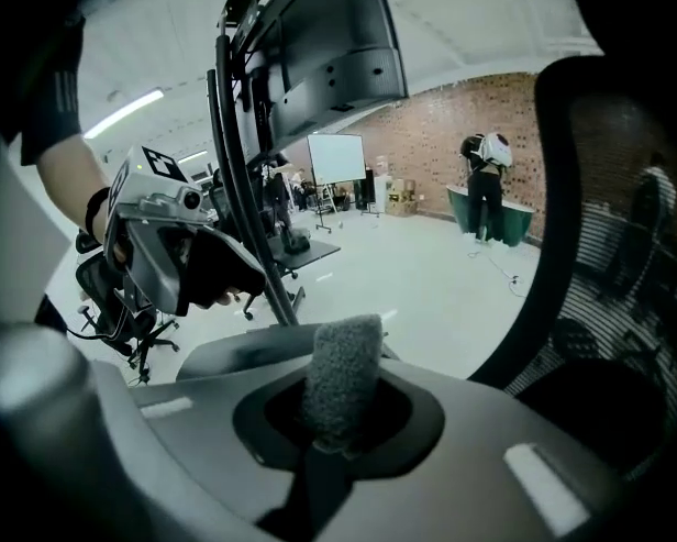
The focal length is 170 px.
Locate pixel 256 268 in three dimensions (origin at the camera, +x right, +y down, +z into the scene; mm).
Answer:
(-79, -2, 152)

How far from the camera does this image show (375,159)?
12.224 feet

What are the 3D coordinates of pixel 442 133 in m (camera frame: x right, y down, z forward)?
(1.787, -2.411, 2.096)

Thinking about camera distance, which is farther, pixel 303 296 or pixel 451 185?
pixel 451 185

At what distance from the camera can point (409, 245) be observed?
2053mm

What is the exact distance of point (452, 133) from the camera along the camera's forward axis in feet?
6.416

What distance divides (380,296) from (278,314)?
0.790m

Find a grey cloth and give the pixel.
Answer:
(341, 373)

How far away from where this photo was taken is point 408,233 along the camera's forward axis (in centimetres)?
243.1

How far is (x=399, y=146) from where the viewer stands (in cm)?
298.2

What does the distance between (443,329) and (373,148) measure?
4.436 m

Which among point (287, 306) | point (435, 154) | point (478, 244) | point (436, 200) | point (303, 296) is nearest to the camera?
point (287, 306)

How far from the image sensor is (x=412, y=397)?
2.51 inches

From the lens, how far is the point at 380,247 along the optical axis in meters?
2.114

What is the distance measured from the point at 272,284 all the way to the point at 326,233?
2.405 meters

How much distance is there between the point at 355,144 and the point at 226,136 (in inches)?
133.95

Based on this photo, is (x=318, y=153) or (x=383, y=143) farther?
(x=383, y=143)

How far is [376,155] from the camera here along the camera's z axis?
3.641 m
